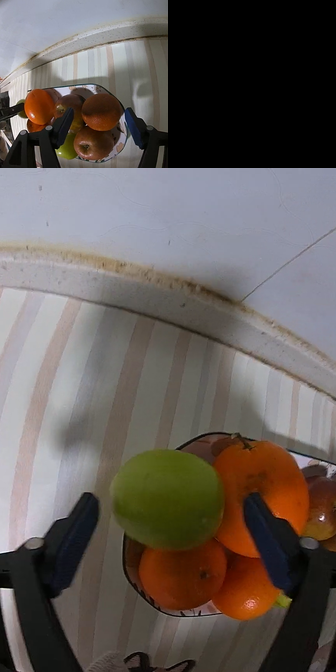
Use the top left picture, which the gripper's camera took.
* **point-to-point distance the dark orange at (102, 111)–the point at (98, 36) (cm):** 14.1
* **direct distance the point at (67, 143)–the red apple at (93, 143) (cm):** 6.2
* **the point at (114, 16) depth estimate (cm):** 12.7
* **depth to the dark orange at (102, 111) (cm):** 10.7
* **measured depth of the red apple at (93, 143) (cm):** 10.9
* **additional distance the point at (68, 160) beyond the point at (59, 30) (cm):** 3.5
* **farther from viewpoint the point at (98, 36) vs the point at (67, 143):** point at (98, 36)
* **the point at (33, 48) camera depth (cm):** 21.9
